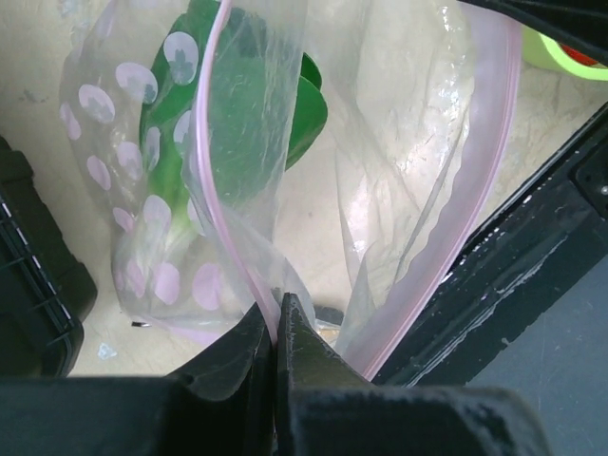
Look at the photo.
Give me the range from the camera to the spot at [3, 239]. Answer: 24.6 cm
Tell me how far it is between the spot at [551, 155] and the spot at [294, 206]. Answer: 26.2 cm
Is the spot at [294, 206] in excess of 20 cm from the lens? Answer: yep
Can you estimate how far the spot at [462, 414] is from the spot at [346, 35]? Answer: 37.1 cm
